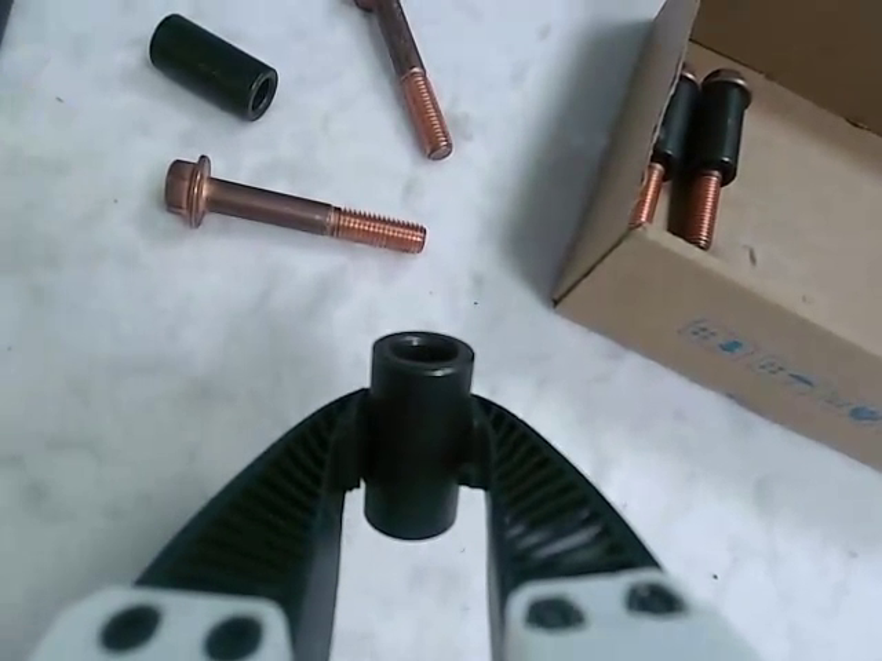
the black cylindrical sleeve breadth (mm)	19
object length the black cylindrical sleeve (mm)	42
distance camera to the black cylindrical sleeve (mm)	121
